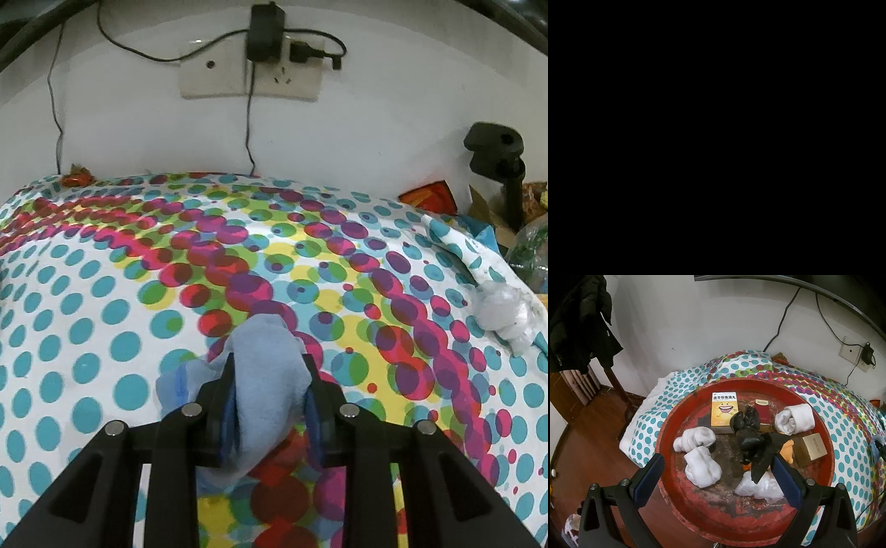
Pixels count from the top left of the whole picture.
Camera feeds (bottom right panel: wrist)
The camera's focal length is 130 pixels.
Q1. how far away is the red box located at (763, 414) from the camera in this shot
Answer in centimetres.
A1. 23.6

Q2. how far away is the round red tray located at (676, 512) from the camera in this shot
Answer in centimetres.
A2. 13.2

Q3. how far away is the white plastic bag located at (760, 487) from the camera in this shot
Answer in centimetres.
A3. 15.0

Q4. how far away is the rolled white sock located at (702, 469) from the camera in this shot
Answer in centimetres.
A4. 16.2

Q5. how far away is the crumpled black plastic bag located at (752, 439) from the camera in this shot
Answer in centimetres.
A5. 13.6

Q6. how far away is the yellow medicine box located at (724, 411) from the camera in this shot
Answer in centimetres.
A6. 24.3

